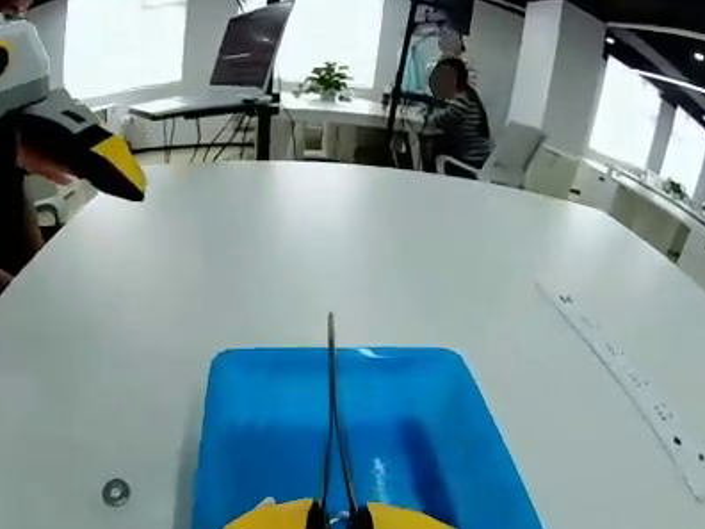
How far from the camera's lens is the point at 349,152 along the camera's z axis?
113.13 inches

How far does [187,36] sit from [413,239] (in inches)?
173.42

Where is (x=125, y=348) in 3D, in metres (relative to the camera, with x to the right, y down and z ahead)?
(-0.158, 0.052, 0.223)

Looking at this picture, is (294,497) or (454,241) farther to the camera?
(454,241)

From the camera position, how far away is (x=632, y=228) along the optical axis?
242.7cm

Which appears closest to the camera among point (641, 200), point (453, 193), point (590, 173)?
point (453, 193)

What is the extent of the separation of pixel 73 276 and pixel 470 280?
1.313 feet

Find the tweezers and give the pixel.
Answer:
(332, 415)

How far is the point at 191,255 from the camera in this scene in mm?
348

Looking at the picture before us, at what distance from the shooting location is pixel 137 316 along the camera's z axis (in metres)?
0.256

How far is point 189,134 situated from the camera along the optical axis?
154.31 inches

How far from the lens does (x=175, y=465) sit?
154 millimetres

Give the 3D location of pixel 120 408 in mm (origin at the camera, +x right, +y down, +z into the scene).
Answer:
(-137, 79, 178)

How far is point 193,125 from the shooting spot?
3873mm

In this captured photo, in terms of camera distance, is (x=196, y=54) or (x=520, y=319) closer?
(x=520, y=319)

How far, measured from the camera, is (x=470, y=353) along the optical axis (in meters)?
0.268

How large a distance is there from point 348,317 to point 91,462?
8.15 inches

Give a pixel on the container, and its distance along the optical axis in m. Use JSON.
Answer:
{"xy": [438, 433], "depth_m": 0.178}

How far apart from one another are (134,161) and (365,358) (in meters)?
0.164
